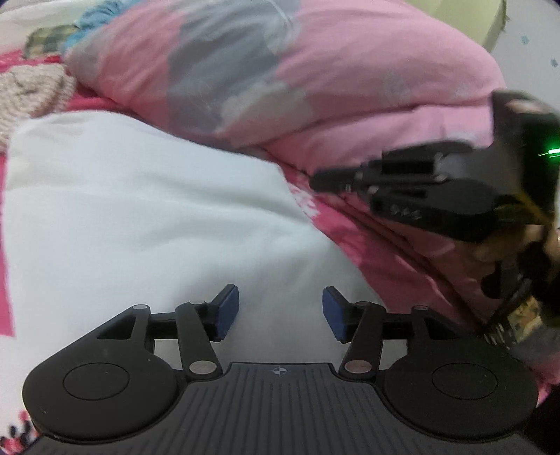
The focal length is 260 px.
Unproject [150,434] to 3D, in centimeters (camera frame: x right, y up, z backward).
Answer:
(-2.6, -4.0, -3.4)

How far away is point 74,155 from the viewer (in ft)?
0.62

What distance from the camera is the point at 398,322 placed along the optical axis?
7.9 cm

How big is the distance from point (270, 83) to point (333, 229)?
0.570ft

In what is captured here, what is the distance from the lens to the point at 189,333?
0.07m

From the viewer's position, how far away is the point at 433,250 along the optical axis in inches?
10.27

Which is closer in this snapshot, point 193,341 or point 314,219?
point 193,341

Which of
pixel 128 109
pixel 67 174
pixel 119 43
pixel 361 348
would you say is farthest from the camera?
pixel 128 109

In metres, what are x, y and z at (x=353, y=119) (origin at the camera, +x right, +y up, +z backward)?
(0.076, 0.118, -0.256)

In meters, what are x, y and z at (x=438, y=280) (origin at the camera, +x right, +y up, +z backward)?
(0.192, -0.064, -0.277)

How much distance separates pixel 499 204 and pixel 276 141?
0.25 meters

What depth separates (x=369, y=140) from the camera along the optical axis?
251mm

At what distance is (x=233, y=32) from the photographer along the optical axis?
0.21m

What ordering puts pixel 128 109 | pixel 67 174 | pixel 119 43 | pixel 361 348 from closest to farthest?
pixel 361 348 → pixel 67 174 → pixel 119 43 → pixel 128 109

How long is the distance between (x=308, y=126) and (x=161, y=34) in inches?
8.37

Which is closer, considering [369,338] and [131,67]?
[369,338]

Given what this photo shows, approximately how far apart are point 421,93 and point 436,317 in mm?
261

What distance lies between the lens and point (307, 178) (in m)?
0.32

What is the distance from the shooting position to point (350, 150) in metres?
0.26

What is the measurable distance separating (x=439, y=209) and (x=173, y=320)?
0.481ft

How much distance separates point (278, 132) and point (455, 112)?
0.22m

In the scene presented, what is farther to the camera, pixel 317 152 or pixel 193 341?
pixel 317 152

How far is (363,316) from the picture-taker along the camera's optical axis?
8.3 cm
